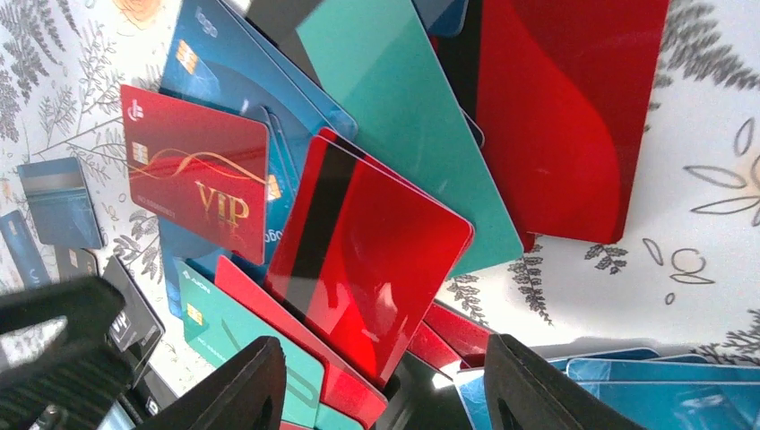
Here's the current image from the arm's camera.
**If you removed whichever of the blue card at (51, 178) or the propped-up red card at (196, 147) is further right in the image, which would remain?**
The blue card

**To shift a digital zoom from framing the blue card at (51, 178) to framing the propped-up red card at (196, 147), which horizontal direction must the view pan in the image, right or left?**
Right

